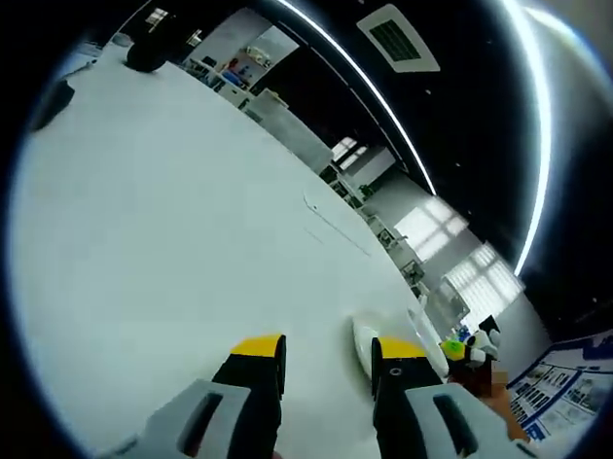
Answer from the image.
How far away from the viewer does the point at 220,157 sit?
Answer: About 301 millimetres.
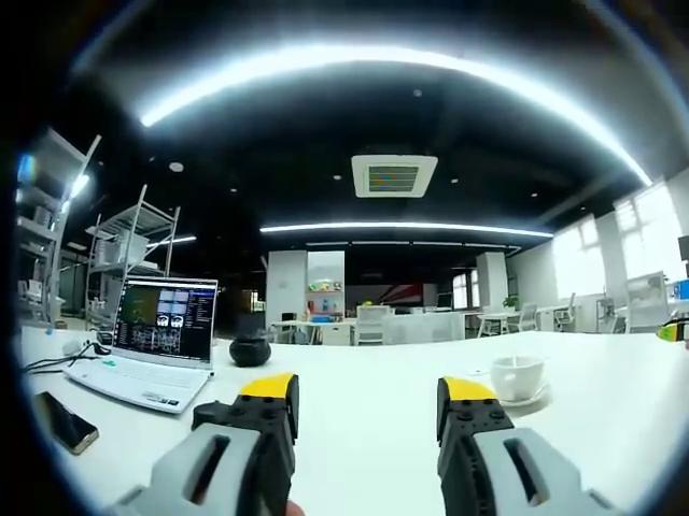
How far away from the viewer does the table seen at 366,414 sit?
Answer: About 331 millimetres.
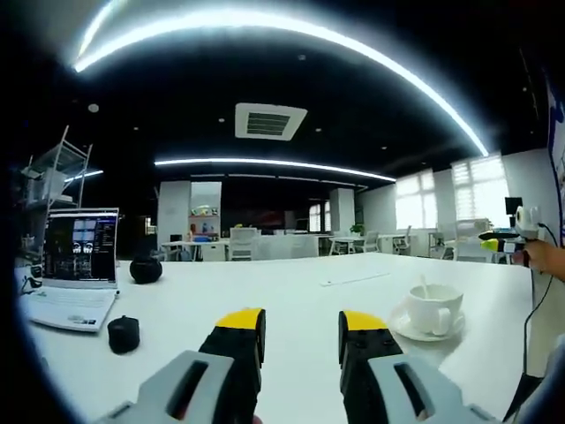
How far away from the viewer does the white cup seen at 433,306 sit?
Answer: About 189 millimetres.
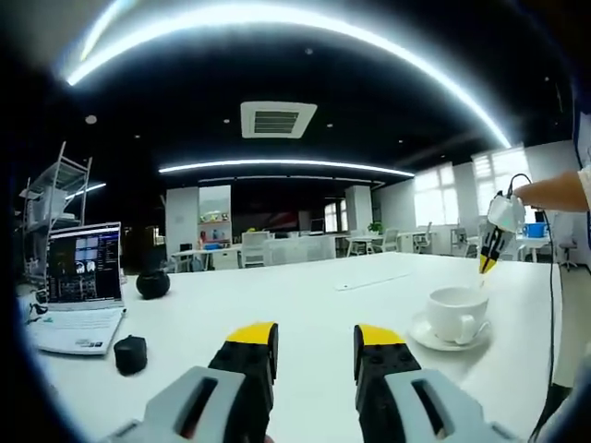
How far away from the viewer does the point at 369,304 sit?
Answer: About 435 millimetres.
